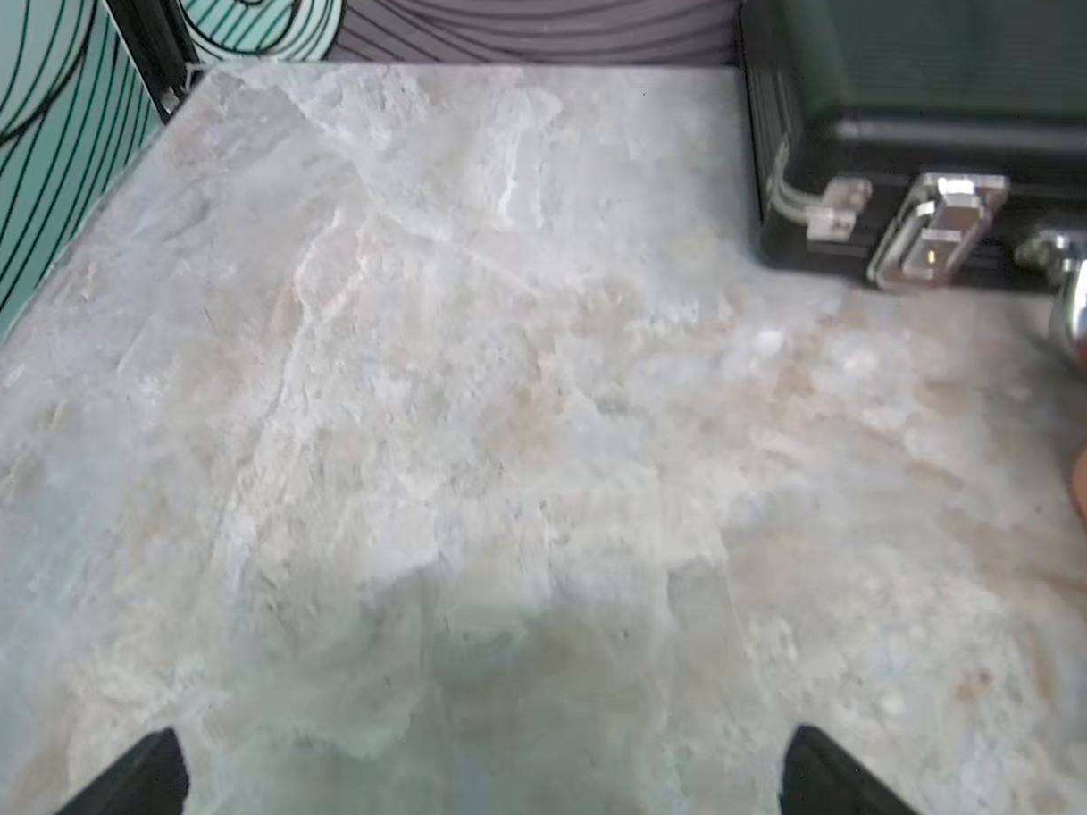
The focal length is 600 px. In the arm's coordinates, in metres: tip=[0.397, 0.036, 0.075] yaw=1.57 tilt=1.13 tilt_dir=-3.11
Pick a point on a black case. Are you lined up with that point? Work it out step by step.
Black case: pixel (1026, 27)
Going straight down, the gripper lands at: (500, 807)
Error right in the picture ≈ 0.204 m
Error up in the picture ≈ 0.224 m
Picture right, in the arm's axes = (cos(yaw), sin(yaw)) = (cos(1.57), sin(1.57)) = (0.001, 1.000)
Picture up, in the arm's axes = (-sin(yaw), cos(yaw)) = (-1.000, 0.001)
Move = error right × picture right + error up × picture up = 0.204 × (0.001, 1.000) + 0.224 × (-1.000, 0.001) = (-0.224, 0.204) m
Target = tip + move = (0.397, 0.036) + (-0.224, 0.204) = (0.173, 0.240) m
Length of the move = √((-0.224)² + 0.204²) = 0.303 m
Lined up (within 0.02 m)? 0.303 ≥ 0.02, so no
